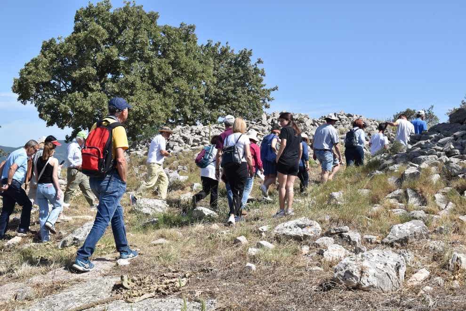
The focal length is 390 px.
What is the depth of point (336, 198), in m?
6.95
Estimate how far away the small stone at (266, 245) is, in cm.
495.3
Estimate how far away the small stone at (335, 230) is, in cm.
531.6
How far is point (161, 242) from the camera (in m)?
5.57
